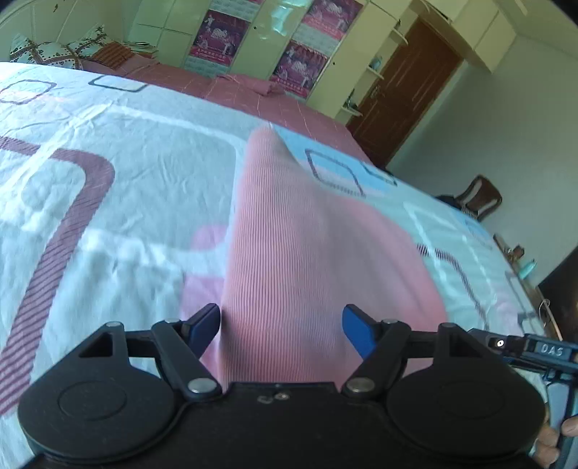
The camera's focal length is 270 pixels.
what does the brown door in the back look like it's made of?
Wood
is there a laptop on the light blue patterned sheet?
No, no laptop there
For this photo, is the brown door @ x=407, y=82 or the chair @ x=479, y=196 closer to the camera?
chair
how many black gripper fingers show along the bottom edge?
There are two black gripper fingers.
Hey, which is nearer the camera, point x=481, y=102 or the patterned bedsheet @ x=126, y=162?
patterned bedsheet @ x=126, y=162
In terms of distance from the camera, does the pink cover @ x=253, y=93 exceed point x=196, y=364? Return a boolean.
true
